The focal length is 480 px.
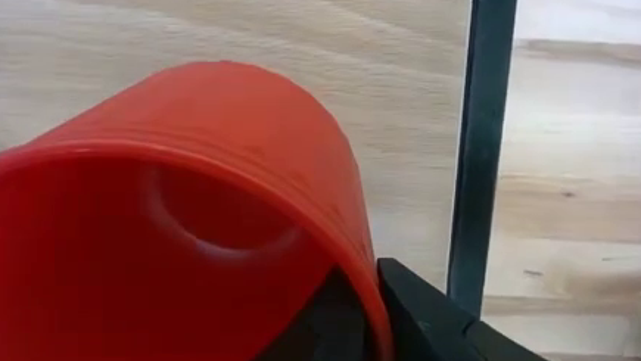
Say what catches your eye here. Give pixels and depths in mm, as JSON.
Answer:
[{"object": "red mug", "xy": [118, 257], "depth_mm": 141}]

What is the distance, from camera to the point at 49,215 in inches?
4.80

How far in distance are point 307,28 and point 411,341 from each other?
0.395 feet

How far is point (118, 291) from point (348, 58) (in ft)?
0.34

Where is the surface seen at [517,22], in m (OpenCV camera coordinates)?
(0.127, -0.101, 0.305)

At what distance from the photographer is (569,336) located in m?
0.36

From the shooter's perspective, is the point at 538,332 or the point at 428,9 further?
the point at 538,332

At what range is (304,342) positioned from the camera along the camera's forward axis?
2.62 inches

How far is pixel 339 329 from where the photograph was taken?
7.0 cm

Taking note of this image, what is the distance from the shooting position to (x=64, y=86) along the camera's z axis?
0.17 meters

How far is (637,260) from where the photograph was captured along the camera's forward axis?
342 mm

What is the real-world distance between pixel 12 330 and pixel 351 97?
0.391 feet

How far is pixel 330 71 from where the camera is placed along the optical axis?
16.8cm

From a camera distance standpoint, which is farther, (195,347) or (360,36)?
(360,36)

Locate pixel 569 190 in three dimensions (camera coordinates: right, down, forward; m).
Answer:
(0.177, 0.007, 0.333)

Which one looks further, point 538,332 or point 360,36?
point 538,332

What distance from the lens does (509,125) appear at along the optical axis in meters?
0.33

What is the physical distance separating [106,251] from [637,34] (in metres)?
0.33
